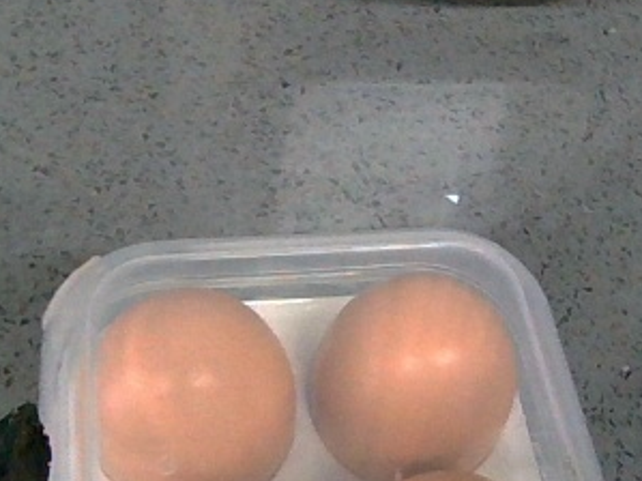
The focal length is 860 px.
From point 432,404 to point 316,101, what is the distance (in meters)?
0.14

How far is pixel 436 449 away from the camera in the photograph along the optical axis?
15.1cm

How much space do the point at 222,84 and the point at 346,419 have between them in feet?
0.47

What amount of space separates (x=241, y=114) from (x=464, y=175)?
0.07 meters

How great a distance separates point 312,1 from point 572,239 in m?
0.12

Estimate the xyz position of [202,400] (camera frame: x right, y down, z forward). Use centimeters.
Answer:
(-2.0, 2.7, 14.4)

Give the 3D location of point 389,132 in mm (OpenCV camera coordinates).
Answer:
(21, -34, 268)

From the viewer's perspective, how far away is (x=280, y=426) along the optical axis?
0.15 meters

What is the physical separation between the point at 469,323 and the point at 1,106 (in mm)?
161

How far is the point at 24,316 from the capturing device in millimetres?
212

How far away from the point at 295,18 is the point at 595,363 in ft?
0.49

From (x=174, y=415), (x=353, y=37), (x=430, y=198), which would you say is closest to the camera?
(x=174, y=415)

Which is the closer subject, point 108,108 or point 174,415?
point 174,415

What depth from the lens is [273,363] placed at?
15.5 cm

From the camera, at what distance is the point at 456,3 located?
31.2 centimetres

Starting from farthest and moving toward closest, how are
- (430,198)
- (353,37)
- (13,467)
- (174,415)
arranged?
(353,37), (430,198), (174,415), (13,467)

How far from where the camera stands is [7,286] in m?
0.22

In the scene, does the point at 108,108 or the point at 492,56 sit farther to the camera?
the point at 492,56

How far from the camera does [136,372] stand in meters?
0.14

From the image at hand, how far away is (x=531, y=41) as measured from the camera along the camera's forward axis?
0.31 meters

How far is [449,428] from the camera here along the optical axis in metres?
0.15

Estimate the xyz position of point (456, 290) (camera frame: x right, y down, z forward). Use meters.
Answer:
(0.026, 0.010, 0.162)

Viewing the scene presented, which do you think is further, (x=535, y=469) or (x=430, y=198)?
(x=430, y=198)
